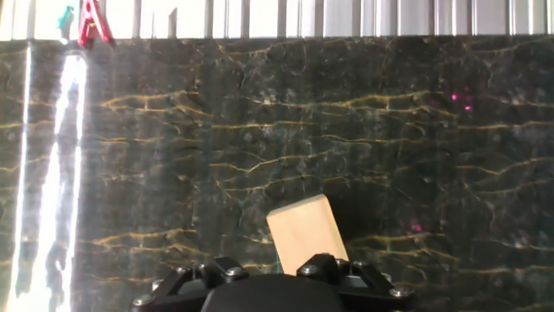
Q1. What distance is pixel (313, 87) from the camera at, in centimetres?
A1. ~42.2 centimetres

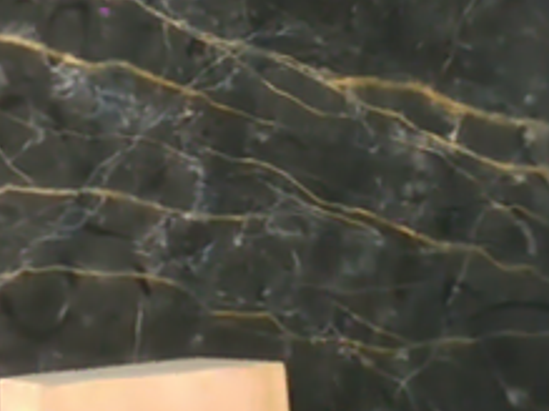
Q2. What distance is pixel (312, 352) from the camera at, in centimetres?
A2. ~34.8 centimetres

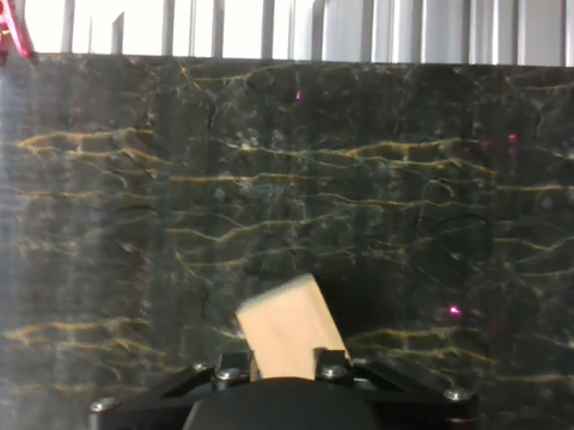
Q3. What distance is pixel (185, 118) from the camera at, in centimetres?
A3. ~43.3 centimetres

